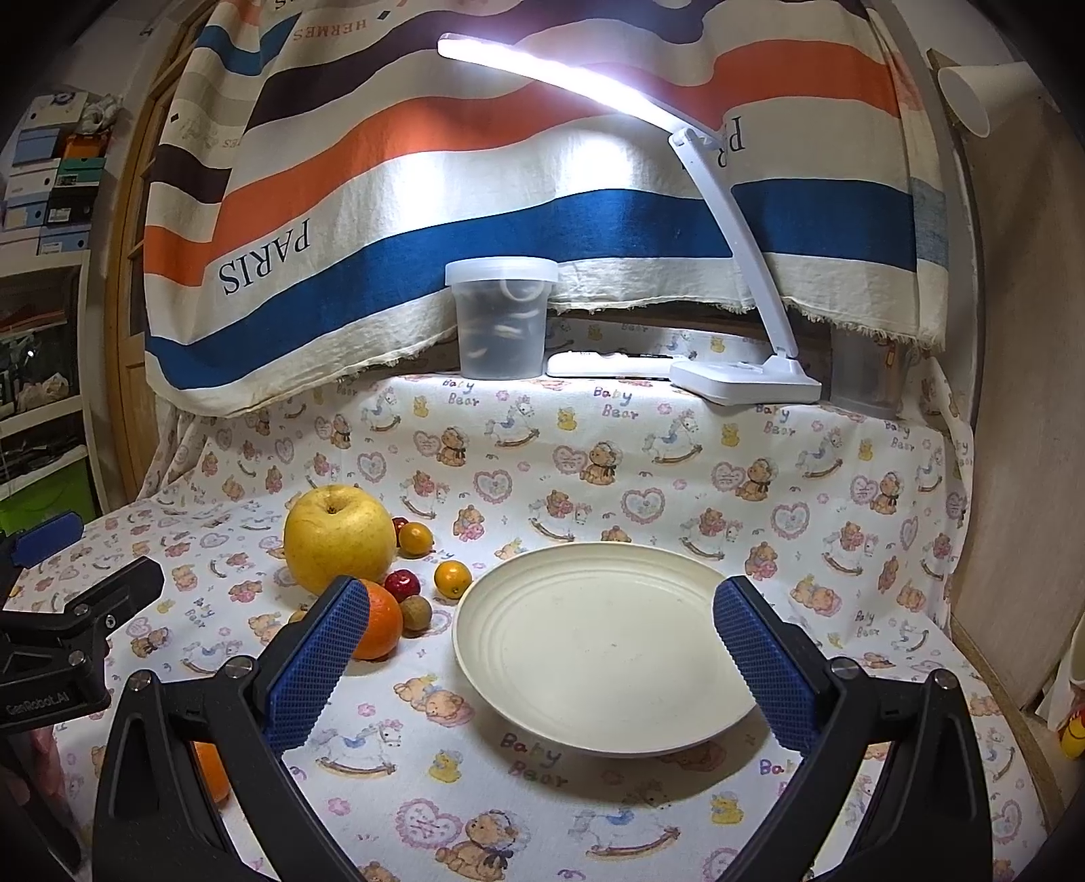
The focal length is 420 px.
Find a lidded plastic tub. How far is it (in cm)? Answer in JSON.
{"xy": [502, 319], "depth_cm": 34.3}
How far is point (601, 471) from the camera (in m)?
0.343
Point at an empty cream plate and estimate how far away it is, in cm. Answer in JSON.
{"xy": [597, 645], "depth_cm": 24.0}
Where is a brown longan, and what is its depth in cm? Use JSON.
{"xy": [416, 612], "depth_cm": 24.8}
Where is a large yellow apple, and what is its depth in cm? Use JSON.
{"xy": [340, 538], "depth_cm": 25.2}
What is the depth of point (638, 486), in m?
0.339
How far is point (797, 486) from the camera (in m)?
0.303
